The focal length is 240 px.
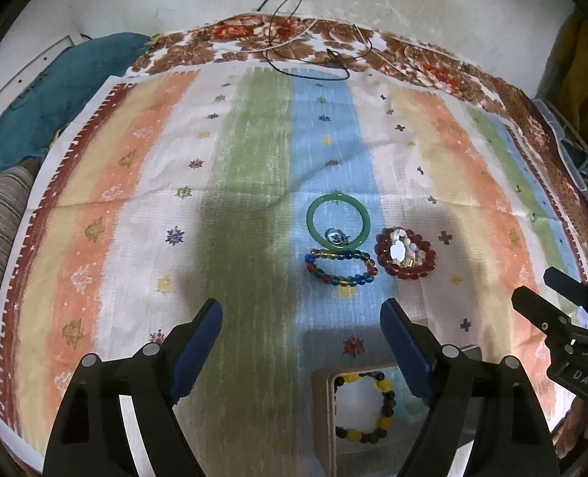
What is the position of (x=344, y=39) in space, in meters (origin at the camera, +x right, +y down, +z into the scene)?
(0.154, -0.625, 0.552)

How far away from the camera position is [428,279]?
244 millimetres

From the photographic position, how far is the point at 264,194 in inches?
11.23

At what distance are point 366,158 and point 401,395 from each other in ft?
1.007

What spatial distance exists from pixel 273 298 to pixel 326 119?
304mm

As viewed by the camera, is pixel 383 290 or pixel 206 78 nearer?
pixel 383 290

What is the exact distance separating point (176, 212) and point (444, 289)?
0.328 m

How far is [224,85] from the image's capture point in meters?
0.407

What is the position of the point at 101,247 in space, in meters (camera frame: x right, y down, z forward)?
(-0.238, 0.011, 0.228)

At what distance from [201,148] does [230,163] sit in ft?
0.195

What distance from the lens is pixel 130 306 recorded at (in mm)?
201

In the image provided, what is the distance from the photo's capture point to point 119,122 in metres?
0.350

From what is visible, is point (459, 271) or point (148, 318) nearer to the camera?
point (148, 318)

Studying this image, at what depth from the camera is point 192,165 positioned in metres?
0.299

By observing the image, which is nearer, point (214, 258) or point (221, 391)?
point (221, 391)

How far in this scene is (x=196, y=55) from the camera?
483 mm

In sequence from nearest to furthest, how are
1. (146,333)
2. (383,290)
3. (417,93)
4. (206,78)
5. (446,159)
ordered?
(146,333)
(383,290)
(446,159)
(206,78)
(417,93)

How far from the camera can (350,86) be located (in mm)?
440

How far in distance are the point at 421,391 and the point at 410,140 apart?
402 mm

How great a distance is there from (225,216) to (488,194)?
436 mm

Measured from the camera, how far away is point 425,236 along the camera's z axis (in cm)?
27.1

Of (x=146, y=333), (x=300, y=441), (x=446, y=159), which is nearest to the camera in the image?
(x=300, y=441)

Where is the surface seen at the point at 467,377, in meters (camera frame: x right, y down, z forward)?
(0.056, 0.045, 0.053)
